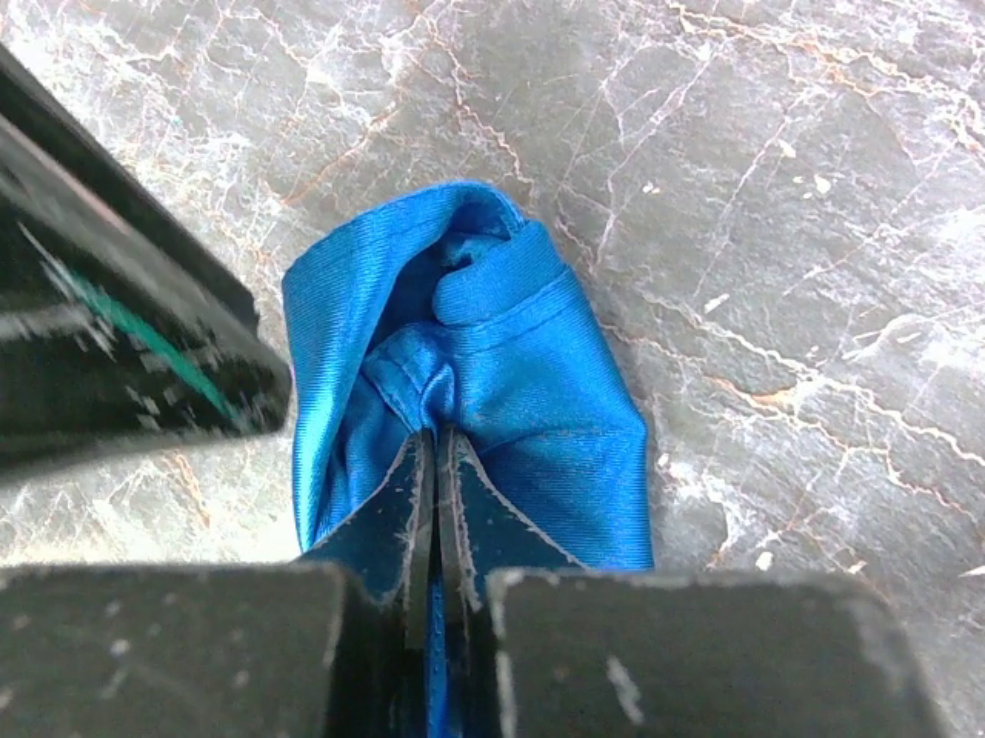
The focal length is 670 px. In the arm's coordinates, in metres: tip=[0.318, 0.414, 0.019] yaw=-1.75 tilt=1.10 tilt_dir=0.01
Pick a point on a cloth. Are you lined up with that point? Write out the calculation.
Cloth: pixel (442, 329)
Going straight down, the gripper lands at: (454, 448)
Error right in the picture ≈ 0.006 m
Error up in the picture ≈ 0.022 m
Picture right, in the arm's axes = (cos(yaw), sin(yaw)) = (cos(-1.75), sin(-1.75)) = (-0.178, -0.984)
Picture up, in the arm's axes = (-sin(yaw), cos(yaw)) = (0.984, -0.178)
Move = error right × picture right + error up × picture up = 0.006 × (-0.178, -0.984) + 0.022 × (0.984, -0.178) = (0.021, -0.010) m
Goal = tip + move = (0.318, 0.414) + (0.021, -0.010) = (0.339, 0.404) m
Length of the move = √(0.021² + (-0.010)²) = 0.023 m
Lined up (within 0.02 m)? 0.023 ≥ 0.02, so no
